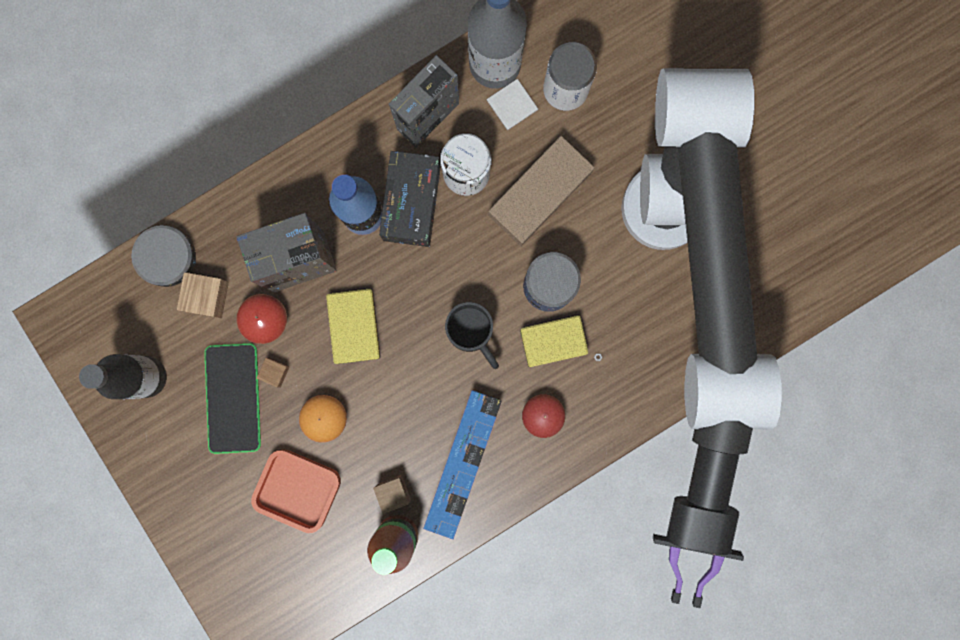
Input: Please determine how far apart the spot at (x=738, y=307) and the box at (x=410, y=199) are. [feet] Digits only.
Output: 1.6
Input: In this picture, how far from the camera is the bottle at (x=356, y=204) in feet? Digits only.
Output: 4.8
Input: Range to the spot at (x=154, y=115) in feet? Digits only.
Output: 7.5
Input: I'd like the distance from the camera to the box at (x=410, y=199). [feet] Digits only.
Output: 5.1
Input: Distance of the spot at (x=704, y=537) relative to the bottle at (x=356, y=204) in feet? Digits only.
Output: 2.0
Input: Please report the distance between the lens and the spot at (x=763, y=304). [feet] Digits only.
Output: 5.4
